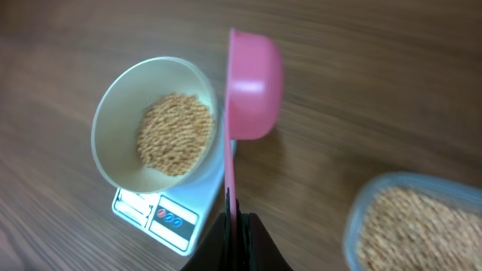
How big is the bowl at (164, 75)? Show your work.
Physical size ≈ 16.6 cm
Edges: (132, 191), (177, 57)
Size in the image = √((177 − 132)² + (191 − 57)²) = 141 px
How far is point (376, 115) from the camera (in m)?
0.310
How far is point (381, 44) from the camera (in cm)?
33.0
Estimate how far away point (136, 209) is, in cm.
36.1
